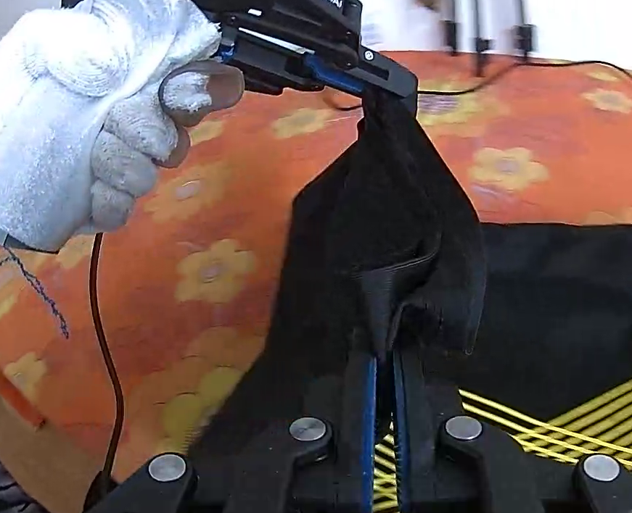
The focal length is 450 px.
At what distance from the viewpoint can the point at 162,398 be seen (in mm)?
276

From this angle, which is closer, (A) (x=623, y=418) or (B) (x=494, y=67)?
(A) (x=623, y=418)

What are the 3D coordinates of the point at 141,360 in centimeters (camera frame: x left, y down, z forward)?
(12.8, 7.6, 30.5)

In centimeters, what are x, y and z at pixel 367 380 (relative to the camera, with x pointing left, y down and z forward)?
(-1.1, 2.7, 9.5)

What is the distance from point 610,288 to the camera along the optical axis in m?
0.238

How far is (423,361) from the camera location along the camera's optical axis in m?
0.103

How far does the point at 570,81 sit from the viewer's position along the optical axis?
471 mm

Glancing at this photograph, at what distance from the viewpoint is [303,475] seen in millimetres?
73

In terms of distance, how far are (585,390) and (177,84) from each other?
0.816 ft

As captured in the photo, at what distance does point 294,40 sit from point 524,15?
0.476m

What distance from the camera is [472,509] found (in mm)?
64

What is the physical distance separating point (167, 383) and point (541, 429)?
231mm

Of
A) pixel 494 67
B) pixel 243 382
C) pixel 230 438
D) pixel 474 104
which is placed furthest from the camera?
pixel 494 67

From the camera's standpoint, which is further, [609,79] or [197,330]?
[609,79]

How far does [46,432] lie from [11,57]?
2.766 ft

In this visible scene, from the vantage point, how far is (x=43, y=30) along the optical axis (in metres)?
0.127

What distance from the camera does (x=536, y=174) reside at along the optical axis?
1.160 ft

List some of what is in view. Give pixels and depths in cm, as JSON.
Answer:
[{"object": "black fabric pants", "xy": [592, 306], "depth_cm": 23.4}, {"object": "white knit glove", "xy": [83, 125], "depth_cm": 14.7}]
